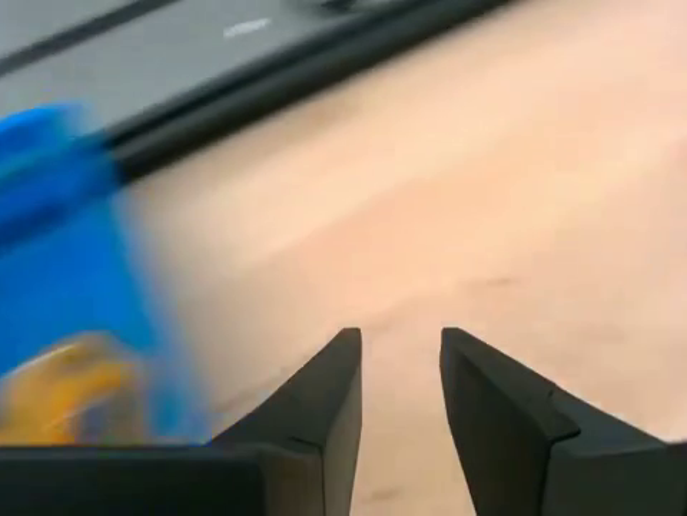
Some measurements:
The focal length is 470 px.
Is the spot at pixel 245,234 nearer the camera than the orange-yellow coil @ 60,387, or is it the reverse? Answer: orange-yellow coil @ 60,387
which one is more distant the spot at pixel 148,126 or the spot at pixel 450,406 Answer: spot at pixel 148,126
Camera distance of the spot at pixel 568,347 (cm)? Digits only. Answer: 18.7
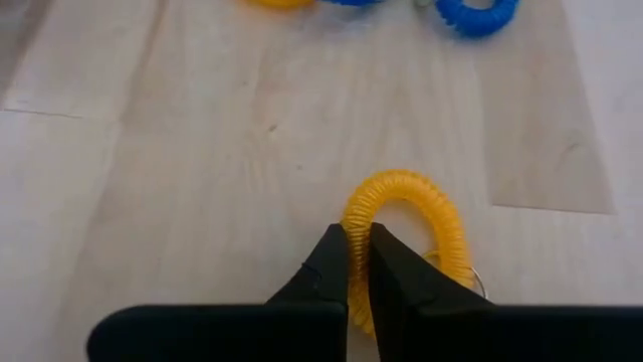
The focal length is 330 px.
Camera distance of the orange-yellow spring keychain @ 402,215 (cm)? Digits only. Answer: 11.9
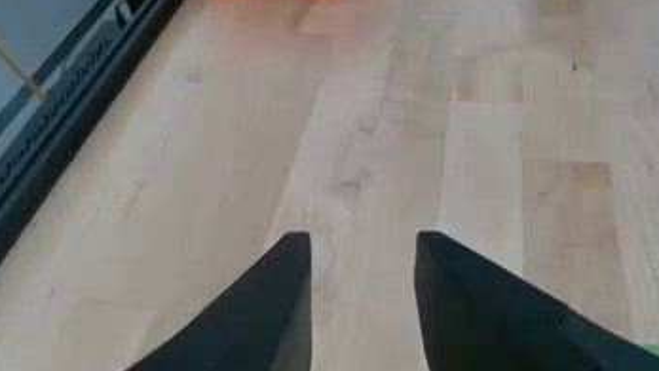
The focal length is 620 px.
Camera distance of the spot at pixel 164,259 (cm)? Digits only. Answer: 35.3
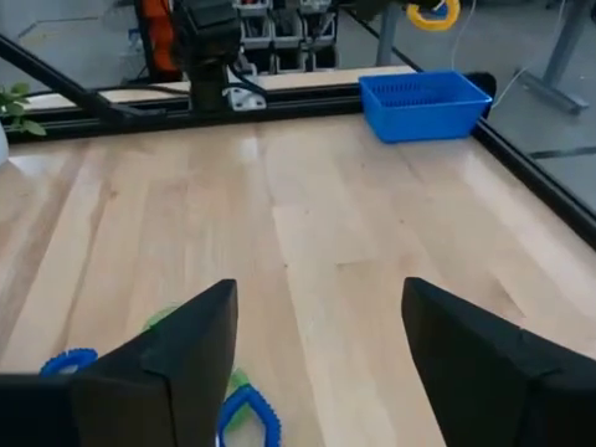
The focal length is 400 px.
Camera distance of the spot at pixel 51,284 (cm)? Digits only. Answer: 35.7
